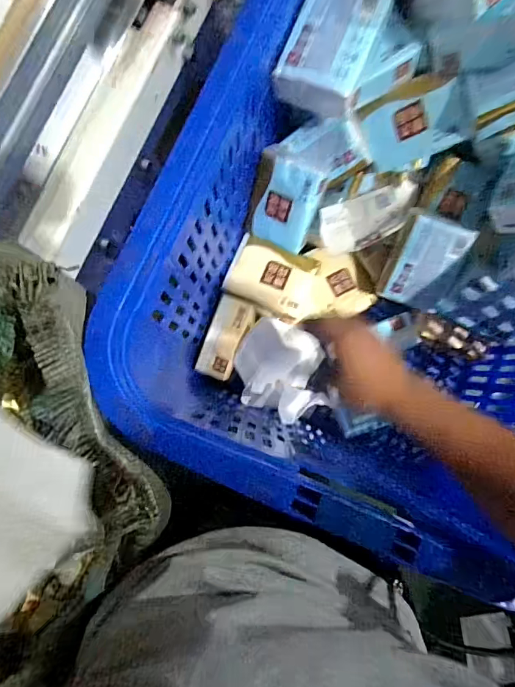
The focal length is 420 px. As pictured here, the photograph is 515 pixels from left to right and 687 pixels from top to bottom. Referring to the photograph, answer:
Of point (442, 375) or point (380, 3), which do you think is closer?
point (380, 3)

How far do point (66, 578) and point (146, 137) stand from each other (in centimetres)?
41.7

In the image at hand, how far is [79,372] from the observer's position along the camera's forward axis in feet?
0.98

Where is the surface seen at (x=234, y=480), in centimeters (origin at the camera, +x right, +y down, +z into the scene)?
(-1.8, 10.7, 33.2)

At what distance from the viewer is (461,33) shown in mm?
436

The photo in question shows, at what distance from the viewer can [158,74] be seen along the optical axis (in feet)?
1.32

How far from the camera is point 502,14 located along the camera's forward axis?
404 millimetres

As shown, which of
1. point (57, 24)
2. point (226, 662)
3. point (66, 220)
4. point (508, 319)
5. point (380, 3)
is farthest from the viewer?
point (508, 319)

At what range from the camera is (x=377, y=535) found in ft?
1.04

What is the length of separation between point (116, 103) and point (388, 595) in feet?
1.58

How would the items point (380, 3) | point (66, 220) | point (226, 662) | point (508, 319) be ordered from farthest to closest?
point (508, 319) > point (380, 3) > point (66, 220) > point (226, 662)

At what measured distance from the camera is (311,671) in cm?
18.3

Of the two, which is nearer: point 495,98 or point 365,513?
point 365,513

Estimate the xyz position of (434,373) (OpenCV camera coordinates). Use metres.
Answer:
(0.290, 0.048, 0.690)

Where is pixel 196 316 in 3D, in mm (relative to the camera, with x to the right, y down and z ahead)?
(-79, -36, 547)

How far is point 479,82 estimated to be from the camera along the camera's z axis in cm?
44.7

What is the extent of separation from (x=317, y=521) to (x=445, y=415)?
12.9 centimetres

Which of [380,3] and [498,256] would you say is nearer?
[380,3]

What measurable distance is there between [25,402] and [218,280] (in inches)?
12.13

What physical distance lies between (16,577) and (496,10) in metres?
0.59

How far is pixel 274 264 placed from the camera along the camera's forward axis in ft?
1.93

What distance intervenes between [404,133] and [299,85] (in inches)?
6.39

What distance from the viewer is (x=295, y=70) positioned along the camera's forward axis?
0.43m
